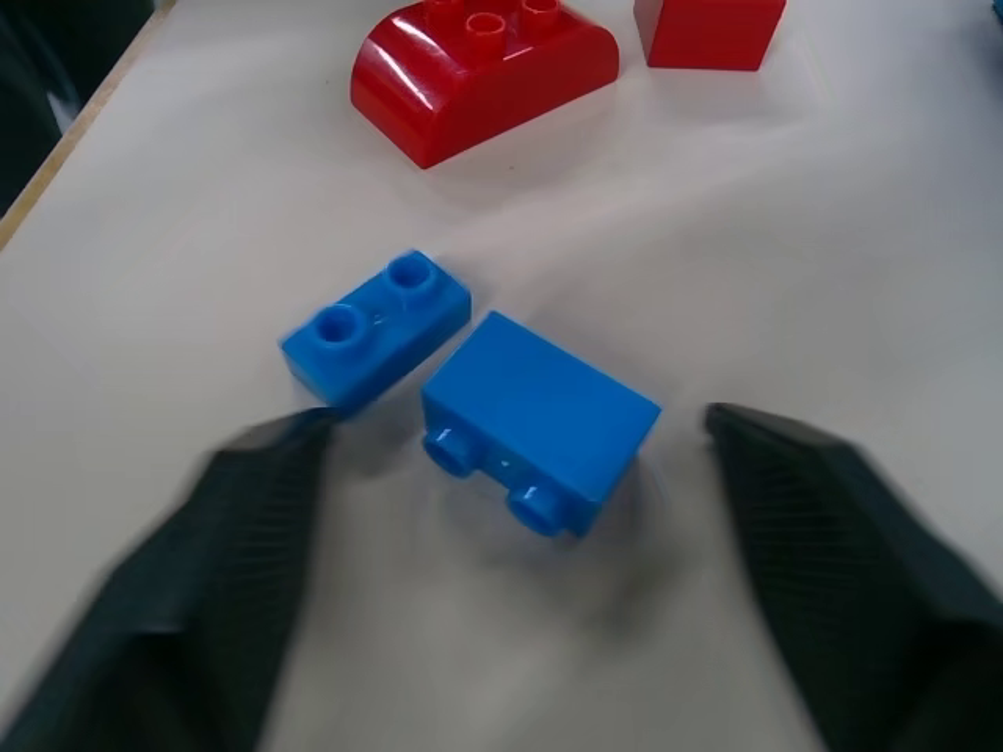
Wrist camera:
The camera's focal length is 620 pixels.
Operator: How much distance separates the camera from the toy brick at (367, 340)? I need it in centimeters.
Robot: approx. 10.4 cm
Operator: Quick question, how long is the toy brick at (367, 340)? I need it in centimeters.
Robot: approx. 3.2 cm
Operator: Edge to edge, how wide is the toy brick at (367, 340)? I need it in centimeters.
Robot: approx. 1.7 cm
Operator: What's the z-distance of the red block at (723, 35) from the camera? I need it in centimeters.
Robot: approx. 16.1 cm
